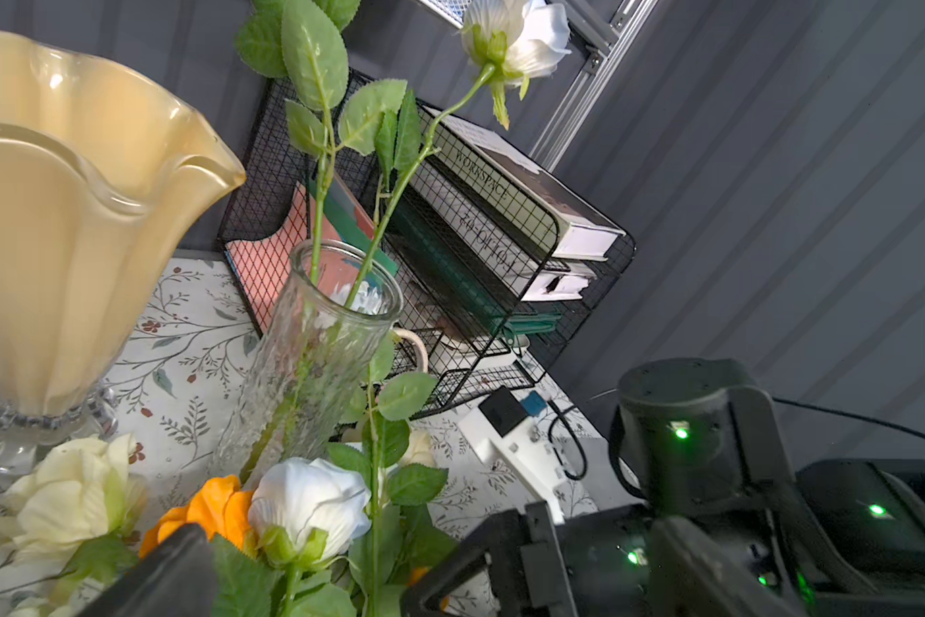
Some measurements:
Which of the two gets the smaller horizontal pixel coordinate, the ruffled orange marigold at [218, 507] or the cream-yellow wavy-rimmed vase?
the cream-yellow wavy-rimmed vase
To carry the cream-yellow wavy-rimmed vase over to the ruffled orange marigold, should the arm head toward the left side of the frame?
no
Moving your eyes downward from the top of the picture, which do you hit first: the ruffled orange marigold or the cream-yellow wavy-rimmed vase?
the cream-yellow wavy-rimmed vase
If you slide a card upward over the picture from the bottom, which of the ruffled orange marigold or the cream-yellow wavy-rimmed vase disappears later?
the cream-yellow wavy-rimmed vase
